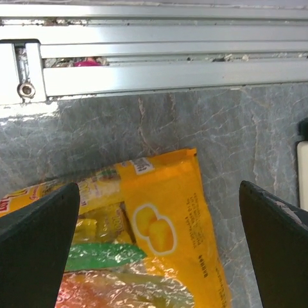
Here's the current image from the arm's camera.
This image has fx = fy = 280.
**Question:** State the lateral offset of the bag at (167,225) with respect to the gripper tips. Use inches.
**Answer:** 0.2 inches to the right

